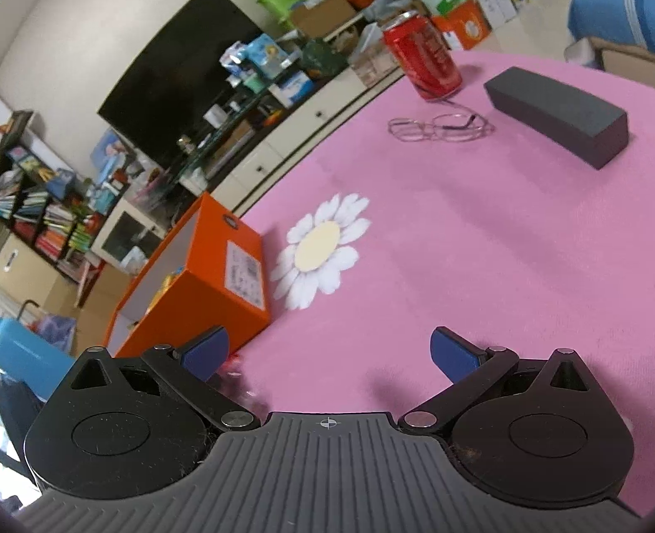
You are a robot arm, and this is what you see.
camera-to-spot at pixel (306, 92) minus camera-to-dark grey case at (558, 117)?
47.1 inches

camera-to-printed daisy at (320, 251) minus camera-to-pink cloth at (493, 265)?
5.5 inches

camera-to-spot at pixel (282, 146) minus camera-to-spot at pixel (257, 281)?
44.7 inches

Which has the larger depth value, the spot at pixel (220, 257) or the spot at pixel (477, 48)?
the spot at pixel (477, 48)

Quick one: the spot at pixel (207, 59) or the red can at (424, 57), which is farther out from the camera?
the spot at pixel (207, 59)

